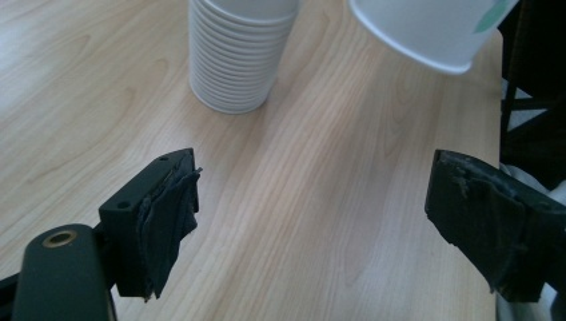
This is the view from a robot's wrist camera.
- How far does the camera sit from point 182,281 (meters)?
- 0.184 m
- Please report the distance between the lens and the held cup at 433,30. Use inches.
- 4.6 in
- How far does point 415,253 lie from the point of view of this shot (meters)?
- 0.240 m
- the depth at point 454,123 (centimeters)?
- 32.8 cm
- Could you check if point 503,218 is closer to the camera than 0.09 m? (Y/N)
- Y
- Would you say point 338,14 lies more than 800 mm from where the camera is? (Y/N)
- N
